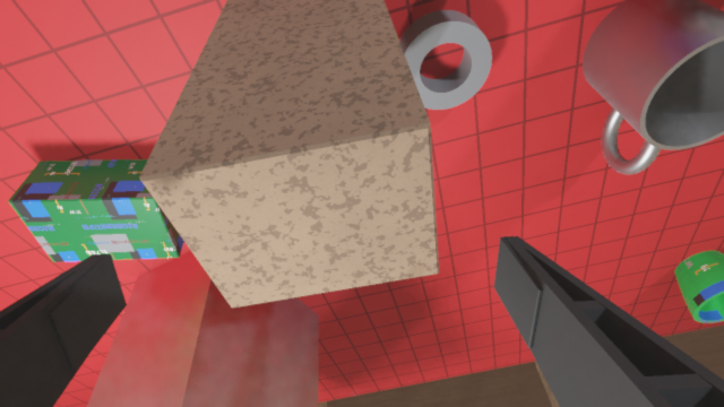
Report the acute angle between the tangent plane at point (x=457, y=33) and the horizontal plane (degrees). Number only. 0
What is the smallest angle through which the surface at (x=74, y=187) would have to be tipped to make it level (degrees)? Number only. 90
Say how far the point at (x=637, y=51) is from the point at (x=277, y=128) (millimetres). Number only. 222
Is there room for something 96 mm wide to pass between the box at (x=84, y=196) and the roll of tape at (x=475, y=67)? Yes
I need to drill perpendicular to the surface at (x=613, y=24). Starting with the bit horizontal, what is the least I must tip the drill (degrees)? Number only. 1
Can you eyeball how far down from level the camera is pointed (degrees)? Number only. 47
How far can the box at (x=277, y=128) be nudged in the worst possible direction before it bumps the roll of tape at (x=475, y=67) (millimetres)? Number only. 10
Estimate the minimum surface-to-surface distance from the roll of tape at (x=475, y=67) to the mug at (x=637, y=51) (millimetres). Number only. 69
